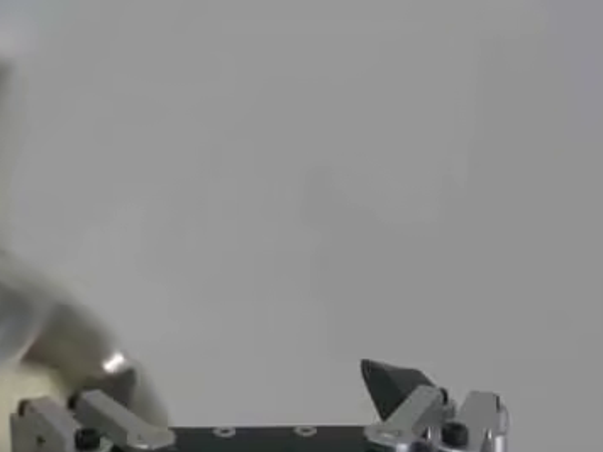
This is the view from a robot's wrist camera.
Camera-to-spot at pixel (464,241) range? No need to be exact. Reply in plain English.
It's about 48 cm away.
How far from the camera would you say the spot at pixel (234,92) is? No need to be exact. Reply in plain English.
Roughly 62 cm from the viewpoint.
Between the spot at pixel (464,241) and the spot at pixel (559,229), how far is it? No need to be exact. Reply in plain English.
It's about 7 cm.
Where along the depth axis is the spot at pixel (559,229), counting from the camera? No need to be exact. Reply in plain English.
Roughly 45 cm from the viewpoint.
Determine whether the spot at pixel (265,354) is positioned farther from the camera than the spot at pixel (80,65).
No.
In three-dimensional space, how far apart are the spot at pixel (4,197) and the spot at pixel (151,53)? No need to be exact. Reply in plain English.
Close to 31 cm.
